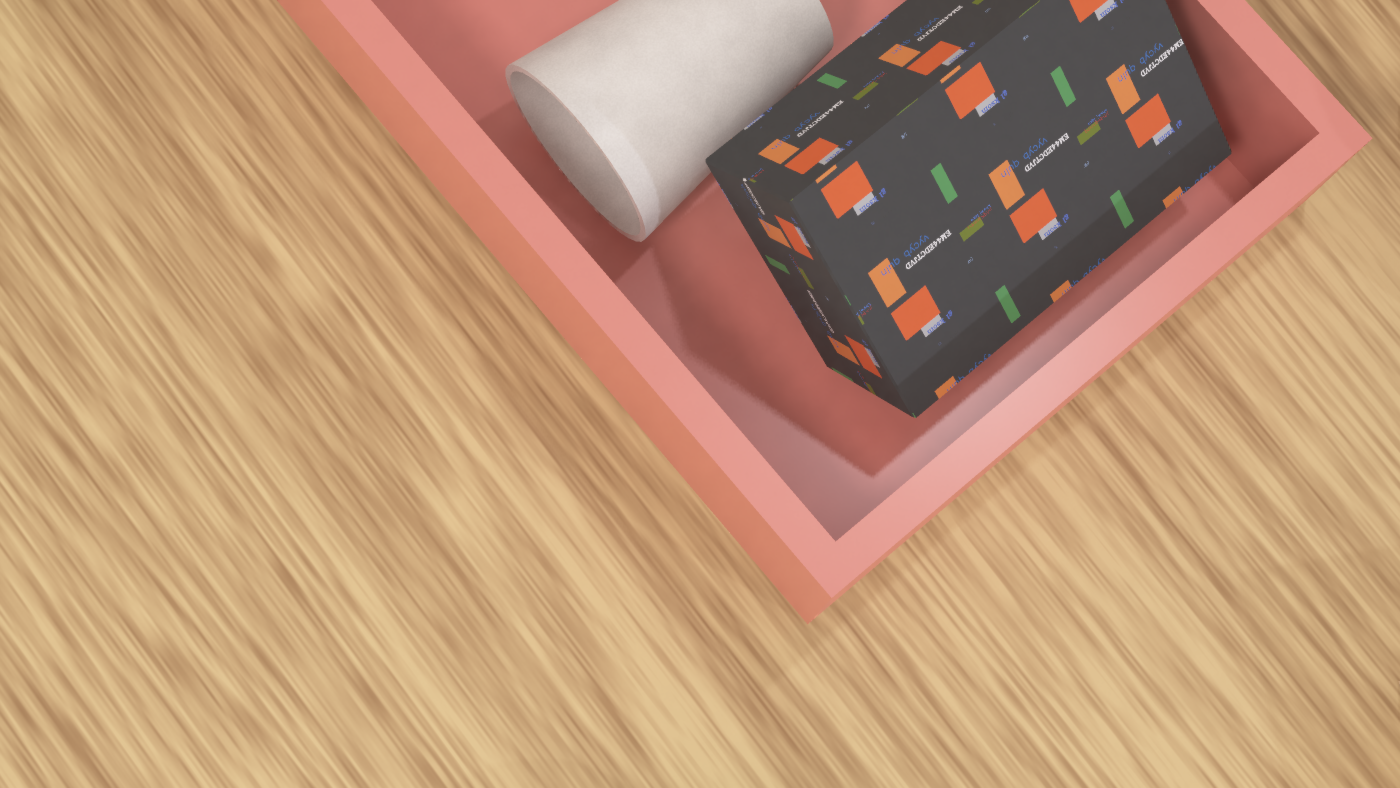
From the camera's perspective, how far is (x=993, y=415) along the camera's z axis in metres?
0.791

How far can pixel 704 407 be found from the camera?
78.5cm

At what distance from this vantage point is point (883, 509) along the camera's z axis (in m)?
0.781

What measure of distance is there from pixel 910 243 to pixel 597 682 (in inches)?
7.82

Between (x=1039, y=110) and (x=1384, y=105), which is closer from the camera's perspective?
(x=1039, y=110)

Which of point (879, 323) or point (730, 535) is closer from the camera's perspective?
point (879, 323)

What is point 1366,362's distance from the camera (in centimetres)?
88.2

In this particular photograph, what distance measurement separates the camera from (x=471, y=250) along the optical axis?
2.853 feet

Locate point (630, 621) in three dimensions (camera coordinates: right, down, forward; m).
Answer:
(-0.026, 0.084, 0.843)

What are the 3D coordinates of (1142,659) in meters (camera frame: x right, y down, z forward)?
(0.165, 0.099, 0.851)

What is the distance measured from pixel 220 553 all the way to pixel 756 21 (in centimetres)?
27.6

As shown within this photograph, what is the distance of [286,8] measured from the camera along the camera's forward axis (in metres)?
0.881

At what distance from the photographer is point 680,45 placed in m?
0.810

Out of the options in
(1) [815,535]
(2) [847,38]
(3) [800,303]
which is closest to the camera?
(1) [815,535]

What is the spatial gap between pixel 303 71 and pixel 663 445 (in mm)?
204

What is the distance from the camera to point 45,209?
0.863 m

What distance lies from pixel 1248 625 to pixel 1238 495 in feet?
0.163
